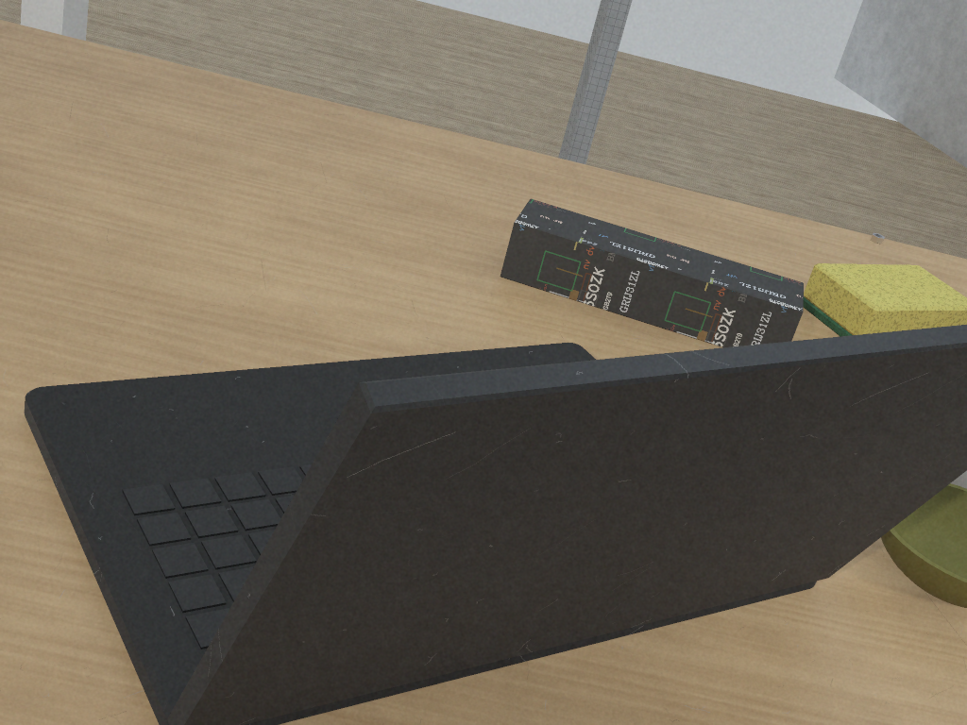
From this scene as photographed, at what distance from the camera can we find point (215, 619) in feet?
1.41

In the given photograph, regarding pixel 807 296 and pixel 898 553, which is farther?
pixel 807 296

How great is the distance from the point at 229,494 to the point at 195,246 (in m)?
0.26

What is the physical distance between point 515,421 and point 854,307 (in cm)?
56.8

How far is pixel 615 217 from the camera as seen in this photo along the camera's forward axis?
914 millimetres

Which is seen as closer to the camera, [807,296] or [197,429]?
[197,429]

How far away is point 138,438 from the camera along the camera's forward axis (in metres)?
0.51

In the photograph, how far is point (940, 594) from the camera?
550mm

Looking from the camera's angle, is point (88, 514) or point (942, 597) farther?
point (942, 597)

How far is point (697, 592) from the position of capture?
18.92 inches

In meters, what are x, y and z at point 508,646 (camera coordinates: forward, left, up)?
(0.441, -0.009, -0.103)

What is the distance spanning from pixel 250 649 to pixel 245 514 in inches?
5.70

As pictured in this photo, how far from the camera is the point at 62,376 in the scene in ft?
1.85

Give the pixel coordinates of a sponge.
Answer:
(881, 298)

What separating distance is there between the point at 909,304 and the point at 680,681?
418 millimetres

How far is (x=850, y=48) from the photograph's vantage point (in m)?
5.51

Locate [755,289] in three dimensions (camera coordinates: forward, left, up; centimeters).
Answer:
(74.6, -16.7, 4.5)

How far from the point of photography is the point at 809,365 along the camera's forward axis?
327 millimetres
